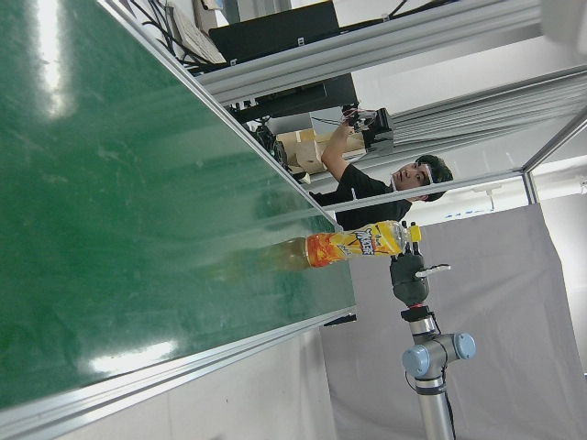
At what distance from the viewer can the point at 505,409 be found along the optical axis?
1528 millimetres

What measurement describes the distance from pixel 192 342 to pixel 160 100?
0.670 ft

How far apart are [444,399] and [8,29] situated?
1236 mm

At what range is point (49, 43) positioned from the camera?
0.797 ft

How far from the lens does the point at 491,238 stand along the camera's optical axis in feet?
5.34

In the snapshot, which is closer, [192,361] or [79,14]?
[79,14]

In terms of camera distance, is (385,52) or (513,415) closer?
(385,52)

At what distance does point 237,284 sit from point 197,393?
1.254 feet

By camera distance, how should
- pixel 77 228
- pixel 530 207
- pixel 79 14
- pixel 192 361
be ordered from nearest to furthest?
pixel 77 228 < pixel 79 14 < pixel 192 361 < pixel 530 207

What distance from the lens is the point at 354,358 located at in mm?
1691

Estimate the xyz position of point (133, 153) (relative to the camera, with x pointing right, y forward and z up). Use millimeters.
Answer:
(-116, 304, 48)

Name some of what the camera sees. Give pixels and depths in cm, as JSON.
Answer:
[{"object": "bottle", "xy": [359, 245], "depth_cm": 85.6}]

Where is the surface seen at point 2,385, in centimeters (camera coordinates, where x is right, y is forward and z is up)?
(-12.3, 17.7, -7.0)

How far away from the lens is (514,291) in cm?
158.0

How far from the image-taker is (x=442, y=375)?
1.17 meters

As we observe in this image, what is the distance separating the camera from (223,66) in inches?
26.67

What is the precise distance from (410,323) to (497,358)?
0.49 metres

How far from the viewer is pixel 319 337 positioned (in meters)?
1.73
